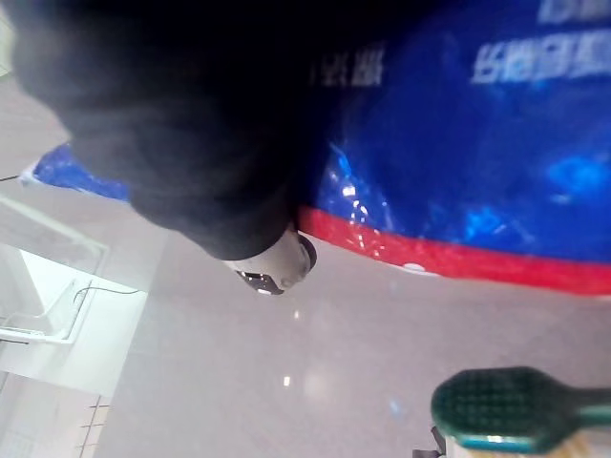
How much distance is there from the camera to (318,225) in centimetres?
8.7

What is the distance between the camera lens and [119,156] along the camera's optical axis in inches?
2.40

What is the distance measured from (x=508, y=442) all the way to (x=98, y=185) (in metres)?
0.212

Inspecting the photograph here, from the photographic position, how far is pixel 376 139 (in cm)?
6.7

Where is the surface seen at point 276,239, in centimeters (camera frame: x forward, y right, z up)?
(9.0, -0.7, -0.1)

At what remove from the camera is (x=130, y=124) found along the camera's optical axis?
55 mm

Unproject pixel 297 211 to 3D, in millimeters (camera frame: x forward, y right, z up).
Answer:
(89, 0, 8)

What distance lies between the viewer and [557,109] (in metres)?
0.051

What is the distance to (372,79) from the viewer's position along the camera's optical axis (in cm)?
6.3

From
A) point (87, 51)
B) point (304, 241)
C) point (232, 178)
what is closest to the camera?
point (87, 51)

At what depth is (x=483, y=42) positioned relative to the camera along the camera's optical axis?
0.052 metres

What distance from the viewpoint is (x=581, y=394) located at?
88mm

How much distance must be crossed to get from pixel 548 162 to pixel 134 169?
8.3cm

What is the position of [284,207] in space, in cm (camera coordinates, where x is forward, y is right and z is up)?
(8.5, -0.4, 0.9)

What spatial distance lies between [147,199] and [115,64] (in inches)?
1.25

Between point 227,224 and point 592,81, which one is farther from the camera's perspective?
point 227,224

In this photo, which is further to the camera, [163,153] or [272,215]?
[272,215]

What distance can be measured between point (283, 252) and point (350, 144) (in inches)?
1.63

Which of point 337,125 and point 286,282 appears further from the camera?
point 286,282

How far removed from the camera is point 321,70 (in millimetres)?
66

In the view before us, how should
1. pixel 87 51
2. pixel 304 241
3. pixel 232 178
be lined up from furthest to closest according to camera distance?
pixel 304 241 → pixel 232 178 → pixel 87 51

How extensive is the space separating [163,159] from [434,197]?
60mm
